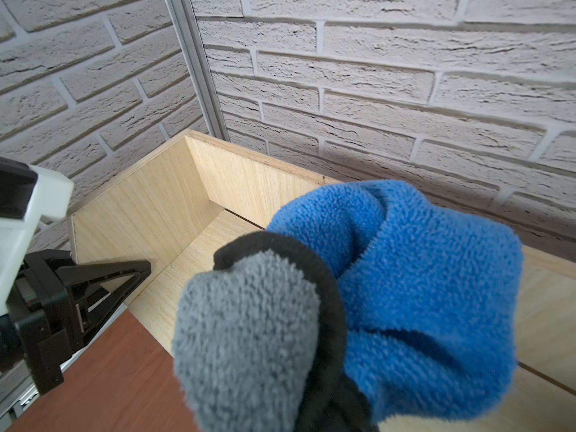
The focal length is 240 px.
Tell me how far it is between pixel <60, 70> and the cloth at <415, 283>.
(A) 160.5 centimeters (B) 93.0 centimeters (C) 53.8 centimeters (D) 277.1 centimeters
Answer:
(C)
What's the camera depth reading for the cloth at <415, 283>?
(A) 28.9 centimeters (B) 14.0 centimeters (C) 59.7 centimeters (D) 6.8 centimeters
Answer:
(D)
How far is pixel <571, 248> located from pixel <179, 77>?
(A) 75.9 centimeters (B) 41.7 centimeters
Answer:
(A)
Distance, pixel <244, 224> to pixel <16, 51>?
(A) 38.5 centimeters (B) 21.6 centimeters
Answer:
(A)
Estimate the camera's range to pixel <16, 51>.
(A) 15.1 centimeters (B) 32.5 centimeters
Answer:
(B)
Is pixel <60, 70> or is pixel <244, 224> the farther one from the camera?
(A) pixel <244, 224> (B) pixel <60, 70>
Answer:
(B)
